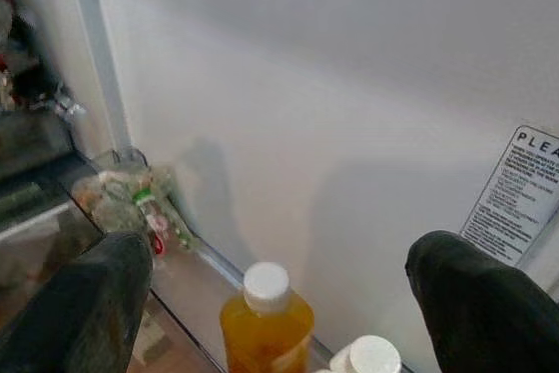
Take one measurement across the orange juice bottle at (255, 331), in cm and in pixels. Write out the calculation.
True span ≈ 7.8 cm
Opposite edges: (220, 312), (308, 360)
Apparent span = √((308 - 220)² + (360 - 312)²) = 100 px
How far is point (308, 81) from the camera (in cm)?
27.5
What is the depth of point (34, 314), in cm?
6.3
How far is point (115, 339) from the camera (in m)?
0.07
